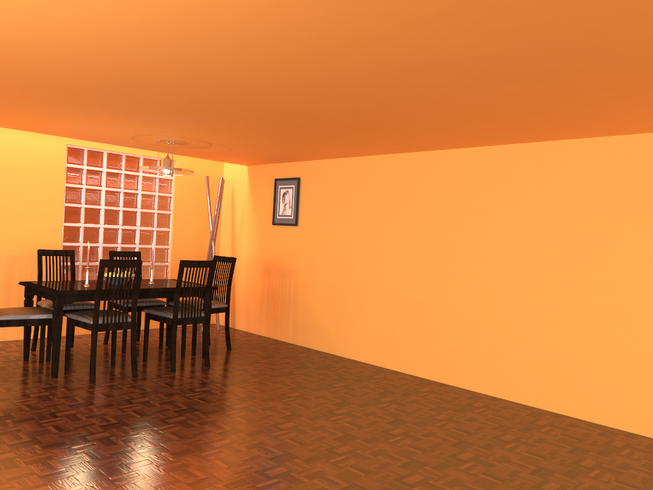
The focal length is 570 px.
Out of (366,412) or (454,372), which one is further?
(454,372)

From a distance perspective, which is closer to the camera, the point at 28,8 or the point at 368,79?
the point at 28,8

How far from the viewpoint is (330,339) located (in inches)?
196

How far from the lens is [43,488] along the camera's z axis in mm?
2174

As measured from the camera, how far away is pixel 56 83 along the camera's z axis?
2.83 meters

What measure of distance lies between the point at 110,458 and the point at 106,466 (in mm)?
87

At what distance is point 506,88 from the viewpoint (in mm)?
2467

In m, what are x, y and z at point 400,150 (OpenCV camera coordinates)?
(0.57, -0.72, 4.35)

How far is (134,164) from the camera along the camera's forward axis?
5500mm

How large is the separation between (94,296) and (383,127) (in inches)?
88.5

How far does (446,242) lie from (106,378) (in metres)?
2.55

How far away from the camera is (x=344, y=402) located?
11.6 feet

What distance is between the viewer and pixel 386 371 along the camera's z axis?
4426mm

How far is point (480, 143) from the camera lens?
3.86 metres

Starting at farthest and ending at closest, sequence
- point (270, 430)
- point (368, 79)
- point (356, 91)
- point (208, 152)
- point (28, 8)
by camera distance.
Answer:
1. point (208, 152)
2. point (270, 430)
3. point (356, 91)
4. point (368, 79)
5. point (28, 8)

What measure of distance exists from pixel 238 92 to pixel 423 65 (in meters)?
1.02

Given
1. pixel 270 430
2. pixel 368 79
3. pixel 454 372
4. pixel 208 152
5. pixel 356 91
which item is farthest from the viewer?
pixel 208 152

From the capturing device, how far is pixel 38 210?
489cm

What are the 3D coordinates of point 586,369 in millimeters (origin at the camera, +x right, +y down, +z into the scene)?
(1575, 755, 3427)

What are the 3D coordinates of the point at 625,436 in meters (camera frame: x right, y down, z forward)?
(1.67, 1.07, 3.16)

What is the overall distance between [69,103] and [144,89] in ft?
2.41

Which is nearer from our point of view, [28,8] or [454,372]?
[28,8]

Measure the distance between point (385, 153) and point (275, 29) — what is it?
2700 millimetres
